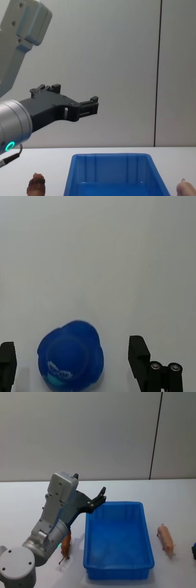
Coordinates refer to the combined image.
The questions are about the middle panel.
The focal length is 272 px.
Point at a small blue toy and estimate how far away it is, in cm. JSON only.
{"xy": [70, 359], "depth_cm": 16.7}
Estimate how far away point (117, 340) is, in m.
0.22
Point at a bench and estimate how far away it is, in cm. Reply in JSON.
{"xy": [176, 236], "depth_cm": 30.2}
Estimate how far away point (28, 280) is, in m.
0.25
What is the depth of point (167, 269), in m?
0.27
